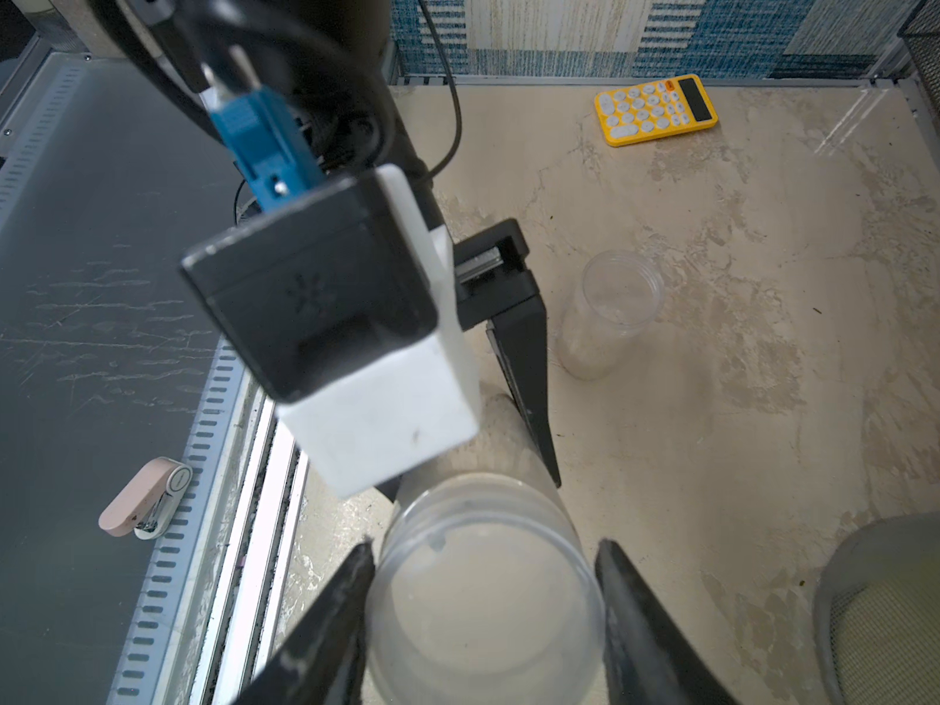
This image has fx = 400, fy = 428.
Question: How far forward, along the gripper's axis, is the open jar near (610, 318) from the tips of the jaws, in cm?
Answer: 21.2 cm

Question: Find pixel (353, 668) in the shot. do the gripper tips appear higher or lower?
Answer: Higher

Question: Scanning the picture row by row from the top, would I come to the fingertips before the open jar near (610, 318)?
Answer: No

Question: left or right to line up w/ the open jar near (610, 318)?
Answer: Right

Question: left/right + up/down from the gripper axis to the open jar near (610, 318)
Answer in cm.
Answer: 9.4 cm to the right, 2.5 cm down

